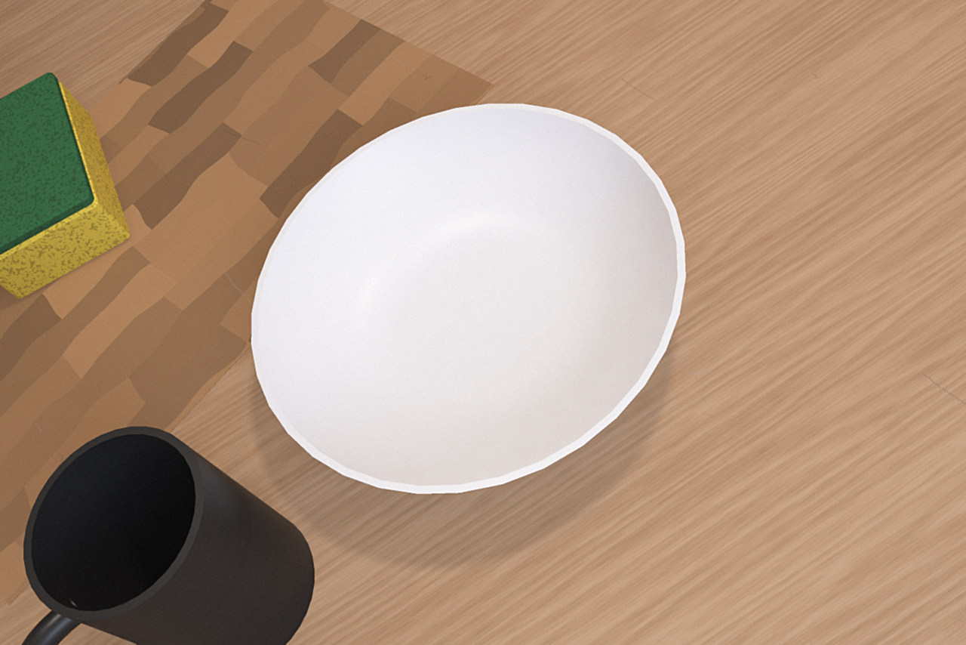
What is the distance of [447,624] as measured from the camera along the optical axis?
0.385 m

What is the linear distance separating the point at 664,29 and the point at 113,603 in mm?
364

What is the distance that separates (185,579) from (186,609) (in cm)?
1.6

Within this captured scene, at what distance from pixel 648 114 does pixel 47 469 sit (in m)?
0.330

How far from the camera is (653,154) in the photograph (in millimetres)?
466

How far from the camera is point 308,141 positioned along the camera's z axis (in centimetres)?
52.9

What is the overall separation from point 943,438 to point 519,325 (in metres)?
0.173

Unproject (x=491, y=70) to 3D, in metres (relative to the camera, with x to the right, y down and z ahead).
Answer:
(0.004, -0.131, 0.519)

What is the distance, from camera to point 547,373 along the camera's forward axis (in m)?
0.421

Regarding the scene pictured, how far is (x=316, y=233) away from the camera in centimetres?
45.9

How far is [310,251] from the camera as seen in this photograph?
0.457m

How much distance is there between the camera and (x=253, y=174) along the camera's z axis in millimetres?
527

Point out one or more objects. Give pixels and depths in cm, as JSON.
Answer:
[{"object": "bowl", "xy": [468, 298], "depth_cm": 45.0}]

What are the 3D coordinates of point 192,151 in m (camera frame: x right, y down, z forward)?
(-0.159, -0.094, 0.548)

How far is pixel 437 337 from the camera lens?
44.4cm

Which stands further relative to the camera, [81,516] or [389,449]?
[389,449]

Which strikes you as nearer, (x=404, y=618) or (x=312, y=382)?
(x=404, y=618)

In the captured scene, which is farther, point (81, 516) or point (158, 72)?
point (158, 72)
